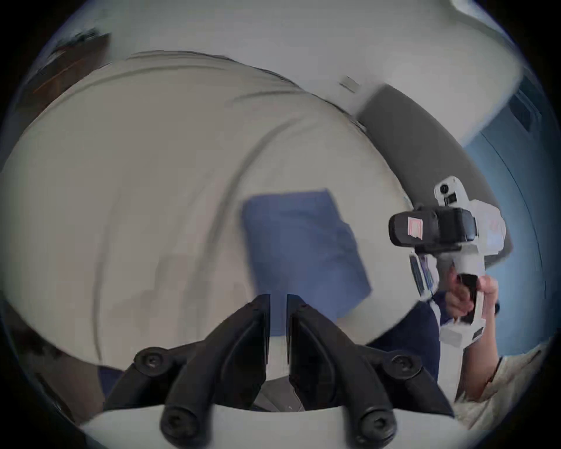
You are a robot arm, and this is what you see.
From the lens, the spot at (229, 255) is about 19.2 cm away.
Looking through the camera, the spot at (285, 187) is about 29.7 cm away.
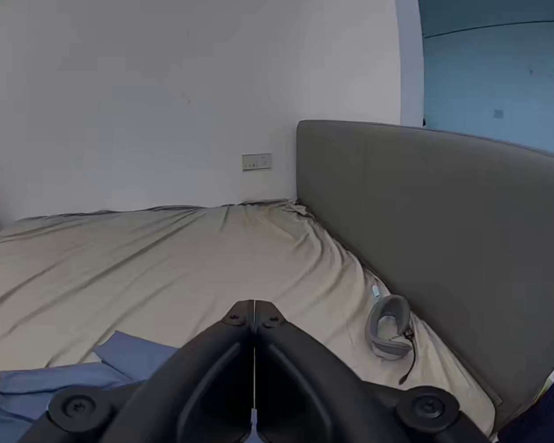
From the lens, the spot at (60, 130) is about 104.7 cm away.
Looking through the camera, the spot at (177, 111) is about 122.8 cm away.
